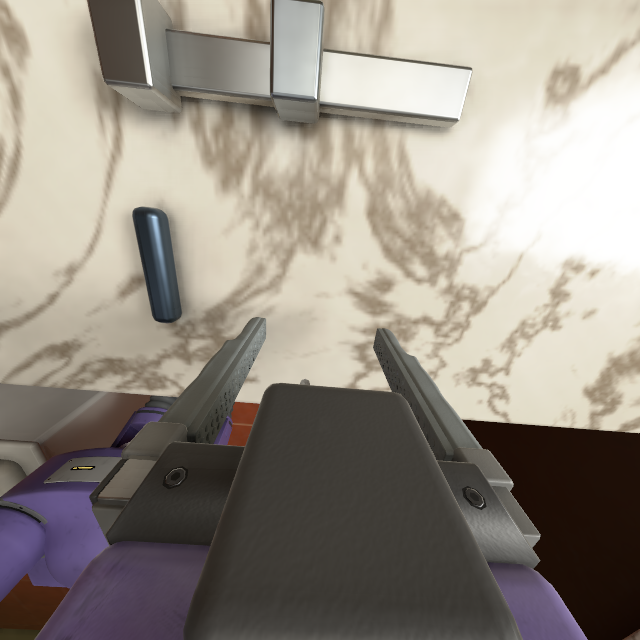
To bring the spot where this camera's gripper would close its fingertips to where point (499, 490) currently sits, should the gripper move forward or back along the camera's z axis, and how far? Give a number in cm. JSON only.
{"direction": "back", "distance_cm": 10.4}

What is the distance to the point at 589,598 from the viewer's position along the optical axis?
2.541 feet

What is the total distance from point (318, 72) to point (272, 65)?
27mm

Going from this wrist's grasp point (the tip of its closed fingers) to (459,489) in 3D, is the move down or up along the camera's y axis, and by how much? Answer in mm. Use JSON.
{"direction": "down", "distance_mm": 30}

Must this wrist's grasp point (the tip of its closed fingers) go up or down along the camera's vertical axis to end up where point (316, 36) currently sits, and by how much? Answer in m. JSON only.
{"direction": "up", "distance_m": 0.169}

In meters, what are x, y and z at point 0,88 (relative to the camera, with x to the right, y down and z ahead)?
(-0.230, -0.167, 0.162)

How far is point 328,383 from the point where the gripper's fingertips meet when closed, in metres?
0.111

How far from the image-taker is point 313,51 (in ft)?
0.424

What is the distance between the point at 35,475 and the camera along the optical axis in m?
0.455

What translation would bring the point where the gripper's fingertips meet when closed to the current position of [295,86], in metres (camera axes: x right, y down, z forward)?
(-0.015, -0.150, -0.033)

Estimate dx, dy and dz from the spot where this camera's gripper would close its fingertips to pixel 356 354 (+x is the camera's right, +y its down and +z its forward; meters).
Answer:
(0.039, 0.028, 0.076)

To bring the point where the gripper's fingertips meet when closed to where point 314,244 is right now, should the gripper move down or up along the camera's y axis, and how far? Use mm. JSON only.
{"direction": "up", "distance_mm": 77}

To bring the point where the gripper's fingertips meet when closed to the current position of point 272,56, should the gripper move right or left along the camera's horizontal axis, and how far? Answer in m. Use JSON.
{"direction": "left", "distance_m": 0.028}

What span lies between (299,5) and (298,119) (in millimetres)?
48

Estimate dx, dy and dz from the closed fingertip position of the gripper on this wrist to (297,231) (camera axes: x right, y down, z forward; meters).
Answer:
(-0.020, -0.087, 0.029)

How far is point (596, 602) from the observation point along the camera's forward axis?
756 mm

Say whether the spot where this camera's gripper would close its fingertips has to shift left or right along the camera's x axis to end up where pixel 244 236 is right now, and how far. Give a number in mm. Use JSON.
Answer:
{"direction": "left", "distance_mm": 67}

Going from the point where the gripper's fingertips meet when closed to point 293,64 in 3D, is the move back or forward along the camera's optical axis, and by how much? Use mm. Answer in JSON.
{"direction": "back", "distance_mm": 37}

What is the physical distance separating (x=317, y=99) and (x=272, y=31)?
0.038m

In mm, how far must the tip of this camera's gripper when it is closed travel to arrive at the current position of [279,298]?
73
